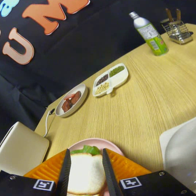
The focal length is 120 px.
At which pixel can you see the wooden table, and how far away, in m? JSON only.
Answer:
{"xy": [169, 86], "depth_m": 0.242}

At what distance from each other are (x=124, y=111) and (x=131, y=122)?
0.149ft

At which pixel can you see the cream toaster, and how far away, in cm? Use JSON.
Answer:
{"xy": [20, 150], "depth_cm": 27.3}

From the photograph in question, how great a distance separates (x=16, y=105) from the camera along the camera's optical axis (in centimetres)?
95.4

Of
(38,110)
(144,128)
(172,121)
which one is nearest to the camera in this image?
(172,121)

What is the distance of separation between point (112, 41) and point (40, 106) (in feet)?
3.11

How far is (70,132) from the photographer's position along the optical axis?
0.38 m

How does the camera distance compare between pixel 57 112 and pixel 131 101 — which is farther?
pixel 57 112

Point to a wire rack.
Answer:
(176, 30)

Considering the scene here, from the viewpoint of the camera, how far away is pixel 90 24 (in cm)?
54.4

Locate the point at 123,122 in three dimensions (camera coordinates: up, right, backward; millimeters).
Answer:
(-65, 60, -266)

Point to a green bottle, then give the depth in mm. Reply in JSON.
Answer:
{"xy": [151, 35], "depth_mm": 287}

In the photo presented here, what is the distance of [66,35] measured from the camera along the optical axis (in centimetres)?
60.6

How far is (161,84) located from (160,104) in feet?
0.23

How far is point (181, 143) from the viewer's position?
128mm

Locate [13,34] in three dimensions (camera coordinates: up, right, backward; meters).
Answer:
(0.552, -0.602, -0.588)

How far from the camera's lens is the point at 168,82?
0.25 metres

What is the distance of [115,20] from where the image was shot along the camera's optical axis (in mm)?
512

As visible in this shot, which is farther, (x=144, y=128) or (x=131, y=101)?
(x=131, y=101)

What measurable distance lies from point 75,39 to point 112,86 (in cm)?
46.3

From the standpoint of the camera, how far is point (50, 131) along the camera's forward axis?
0.49 m
